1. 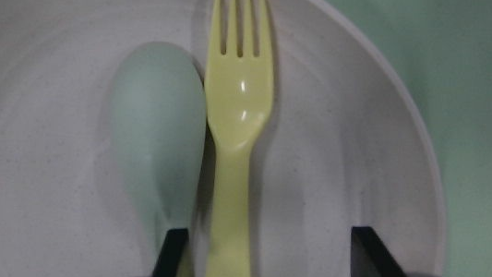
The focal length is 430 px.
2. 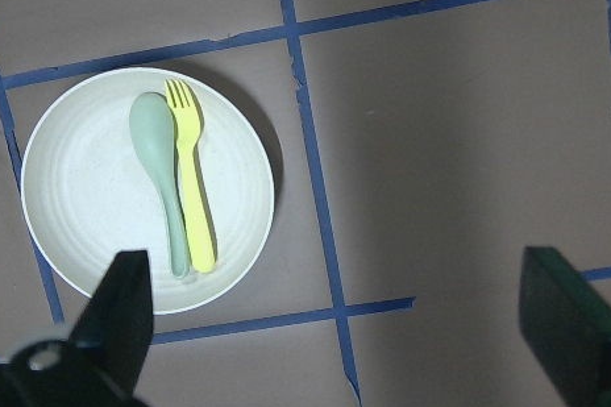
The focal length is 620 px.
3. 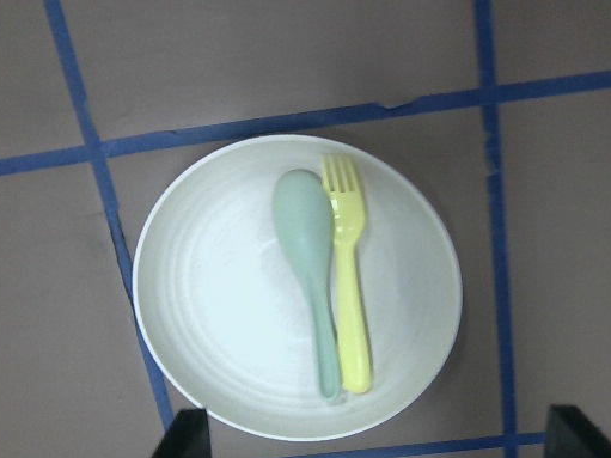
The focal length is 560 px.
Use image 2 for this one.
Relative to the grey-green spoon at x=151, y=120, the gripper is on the right.
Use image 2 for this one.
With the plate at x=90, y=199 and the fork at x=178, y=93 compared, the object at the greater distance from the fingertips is the plate.
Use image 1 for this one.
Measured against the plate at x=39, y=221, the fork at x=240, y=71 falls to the right in the image.
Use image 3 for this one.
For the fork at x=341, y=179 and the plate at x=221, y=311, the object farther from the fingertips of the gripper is the plate.
